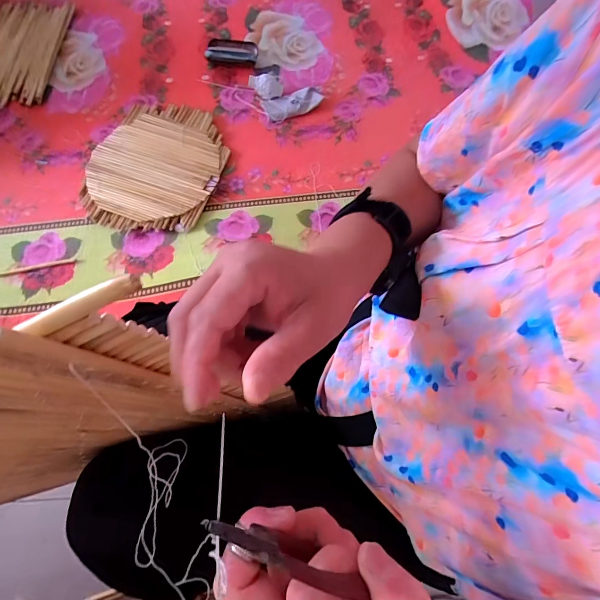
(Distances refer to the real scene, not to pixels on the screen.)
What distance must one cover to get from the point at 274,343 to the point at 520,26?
1.547 metres

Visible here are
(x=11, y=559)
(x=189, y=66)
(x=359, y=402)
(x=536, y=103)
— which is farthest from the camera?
(x=189, y=66)

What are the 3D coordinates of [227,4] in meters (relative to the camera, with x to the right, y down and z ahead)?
(-0.215, -0.867, 1.019)

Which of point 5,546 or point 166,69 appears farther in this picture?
point 166,69

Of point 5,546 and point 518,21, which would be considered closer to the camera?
point 5,546

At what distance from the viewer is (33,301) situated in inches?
29.70

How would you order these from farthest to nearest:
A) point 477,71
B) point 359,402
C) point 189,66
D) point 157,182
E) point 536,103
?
1. point 477,71
2. point 189,66
3. point 157,182
4. point 359,402
5. point 536,103

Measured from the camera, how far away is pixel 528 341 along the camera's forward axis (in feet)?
0.703

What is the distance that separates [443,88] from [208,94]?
2.196 ft

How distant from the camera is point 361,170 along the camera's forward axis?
943 mm

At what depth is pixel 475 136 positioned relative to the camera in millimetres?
262

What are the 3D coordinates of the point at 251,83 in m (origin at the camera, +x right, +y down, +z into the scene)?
(-0.131, -0.570, 0.929)

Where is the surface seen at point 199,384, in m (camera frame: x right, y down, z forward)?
(-0.047, 0.039, 0.169)

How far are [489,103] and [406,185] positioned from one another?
0.089 m

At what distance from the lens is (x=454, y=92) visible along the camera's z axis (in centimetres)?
107.3

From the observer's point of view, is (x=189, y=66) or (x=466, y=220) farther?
(x=189, y=66)

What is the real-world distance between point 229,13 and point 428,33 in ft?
1.976

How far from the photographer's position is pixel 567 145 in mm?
212

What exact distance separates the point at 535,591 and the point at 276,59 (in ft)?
3.804

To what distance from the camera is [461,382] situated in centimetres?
26.1

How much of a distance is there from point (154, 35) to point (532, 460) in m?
1.248

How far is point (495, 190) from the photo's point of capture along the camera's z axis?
271 millimetres

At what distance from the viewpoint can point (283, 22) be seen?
1.041 meters
